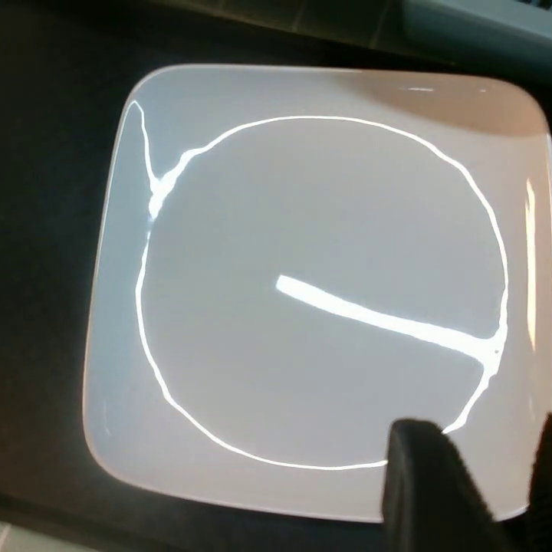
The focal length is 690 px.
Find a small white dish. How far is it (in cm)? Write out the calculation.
Position in the image: (326, 288)
Opposite edges: (314, 517), (338, 70)
Size in the image = sqrt((338 - 314)^2 + (517 - 70)^2) = 448 px
Physical size: about 24.4 cm
Depth = focal length * physical size / size in the image = 690 * 24.4 / 448 = 37.6 cm
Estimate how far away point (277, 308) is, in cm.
38.1
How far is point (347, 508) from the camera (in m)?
0.356
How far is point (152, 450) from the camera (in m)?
0.363
